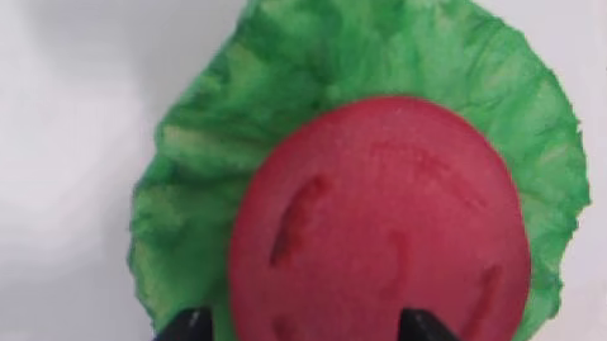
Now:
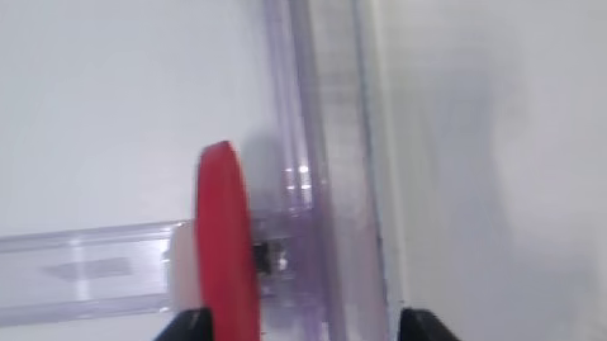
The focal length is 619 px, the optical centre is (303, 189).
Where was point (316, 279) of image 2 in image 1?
out of view
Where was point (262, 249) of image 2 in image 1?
out of view
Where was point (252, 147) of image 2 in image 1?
out of view
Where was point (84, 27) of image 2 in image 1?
out of view
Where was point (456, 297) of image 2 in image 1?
out of view
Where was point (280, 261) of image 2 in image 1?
out of view
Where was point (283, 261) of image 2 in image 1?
out of view
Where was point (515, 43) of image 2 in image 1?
out of view
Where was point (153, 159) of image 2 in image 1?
out of view
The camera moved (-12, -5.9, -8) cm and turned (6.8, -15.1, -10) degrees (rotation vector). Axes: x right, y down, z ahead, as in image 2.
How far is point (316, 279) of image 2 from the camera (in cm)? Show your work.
Same point in image 1: out of view, so can't triangulate
Depth by eye ~ 24.1 cm
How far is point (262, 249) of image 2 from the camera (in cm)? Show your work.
Same point in image 1: out of view, so can't triangulate
Depth by eye ~ 23.7 cm
